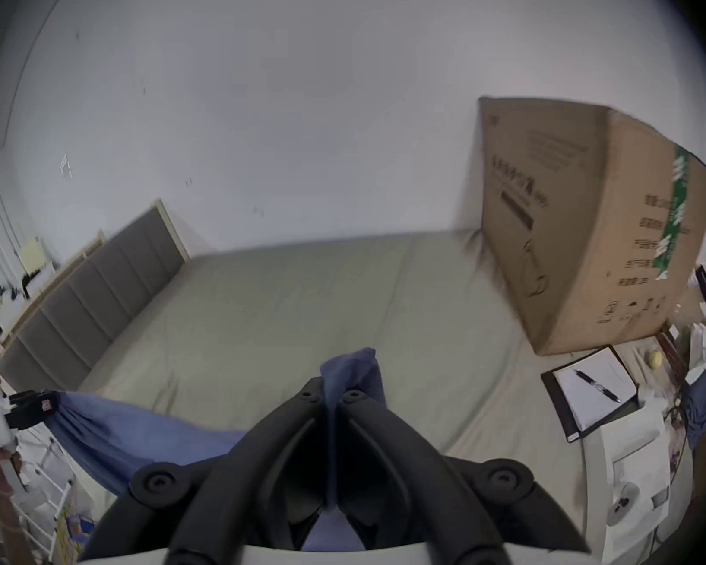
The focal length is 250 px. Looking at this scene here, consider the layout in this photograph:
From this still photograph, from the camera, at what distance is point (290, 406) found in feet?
0.27

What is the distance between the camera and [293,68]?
62.2 centimetres

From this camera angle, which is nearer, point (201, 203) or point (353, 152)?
point (353, 152)

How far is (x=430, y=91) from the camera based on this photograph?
24.86 inches

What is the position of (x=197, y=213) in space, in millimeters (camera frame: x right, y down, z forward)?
(-780, -349, 1040)

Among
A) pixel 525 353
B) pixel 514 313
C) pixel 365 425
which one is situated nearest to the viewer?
pixel 365 425

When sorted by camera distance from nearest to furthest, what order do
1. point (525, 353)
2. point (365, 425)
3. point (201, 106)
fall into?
point (365, 425) → point (525, 353) → point (201, 106)

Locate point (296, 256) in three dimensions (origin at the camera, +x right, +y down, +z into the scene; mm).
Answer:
(-227, -105, 960)

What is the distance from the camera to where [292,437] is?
0.07 m

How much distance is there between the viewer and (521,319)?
1.739 ft

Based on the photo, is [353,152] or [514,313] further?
[353,152]

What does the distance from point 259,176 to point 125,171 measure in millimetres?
923

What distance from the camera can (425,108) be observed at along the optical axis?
673mm

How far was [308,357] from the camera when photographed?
558mm

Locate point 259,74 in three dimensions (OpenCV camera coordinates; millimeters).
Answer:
(-320, -758, 636)

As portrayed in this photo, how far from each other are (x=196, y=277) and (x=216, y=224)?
0.29 meters

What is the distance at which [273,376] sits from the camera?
52.6cm

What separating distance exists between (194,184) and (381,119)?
882 millimetres

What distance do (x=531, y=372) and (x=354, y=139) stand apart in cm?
86.8

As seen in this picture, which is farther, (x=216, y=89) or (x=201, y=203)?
(x=201, y=203)

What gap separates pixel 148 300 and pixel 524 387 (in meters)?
1.45

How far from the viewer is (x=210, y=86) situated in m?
0.66

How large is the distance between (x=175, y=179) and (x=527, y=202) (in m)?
1.40
